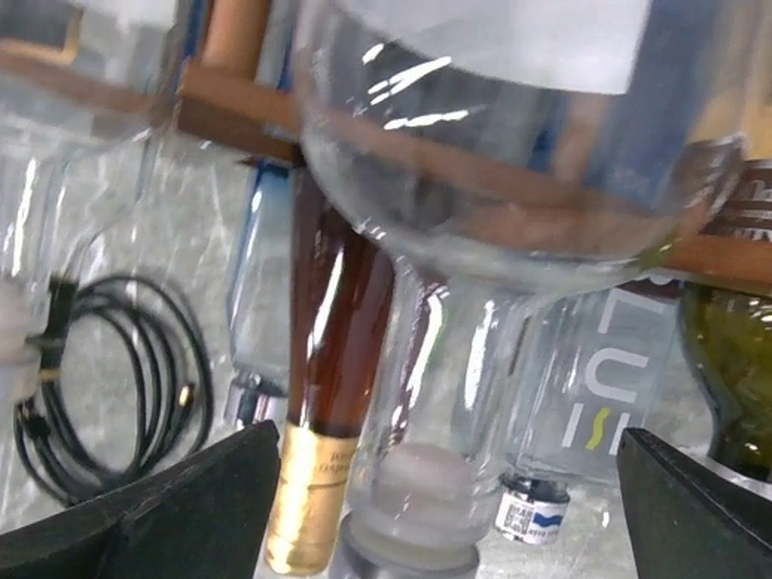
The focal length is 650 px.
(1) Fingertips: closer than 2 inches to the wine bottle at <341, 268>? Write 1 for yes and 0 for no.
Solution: 0
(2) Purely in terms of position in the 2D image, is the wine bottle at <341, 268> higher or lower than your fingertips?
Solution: higher
